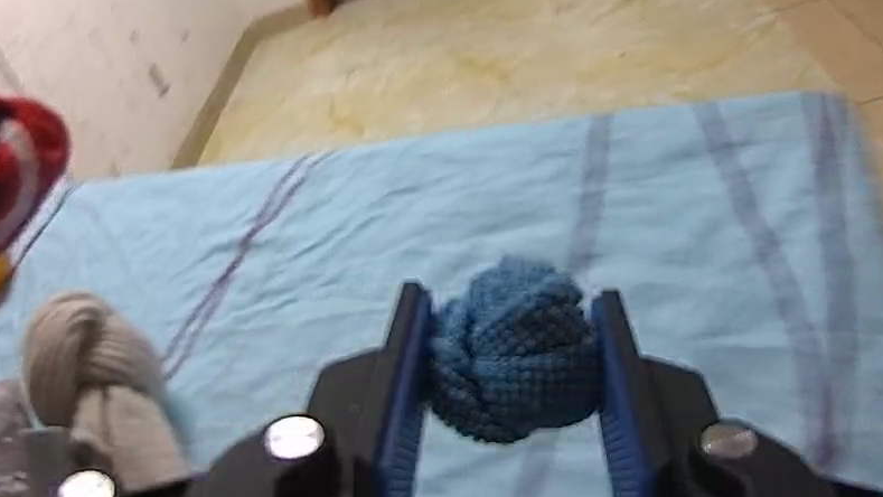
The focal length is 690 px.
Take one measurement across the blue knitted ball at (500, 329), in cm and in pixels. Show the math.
Physical size ≈ 2.9 cm
Edge pixels: (483, 271), (531, 434)
Size in pixels = √((531 − 483)² + (434 − 271)²) = 170 px
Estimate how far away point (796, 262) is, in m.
0.218
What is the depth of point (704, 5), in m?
1.930
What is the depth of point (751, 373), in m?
0.191
